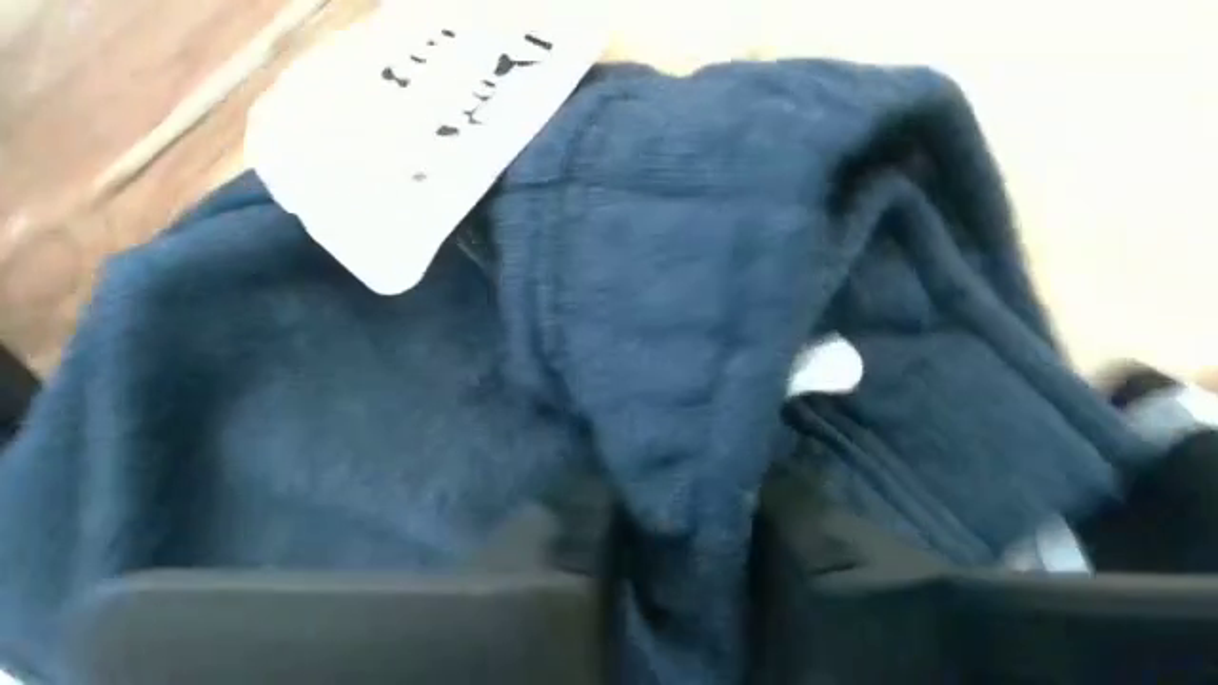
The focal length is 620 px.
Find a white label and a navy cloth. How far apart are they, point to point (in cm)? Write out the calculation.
White label: pixel (408, 107), depth ≈ 9.5 cm
Navy cloth: pixel (290, 419), depth ≈ 11.4 cm
Gap in the image plane ≈ 5.8 cm
Depth gap = 11.4 − 9.5 = 1.9 cm
Total distance = √(gap in the image plane² + depth gap²) = √(5.8² + 1.9²) = 6.1 cm
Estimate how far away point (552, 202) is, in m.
0.093
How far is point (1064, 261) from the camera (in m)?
0.105
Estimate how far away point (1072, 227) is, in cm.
10.2
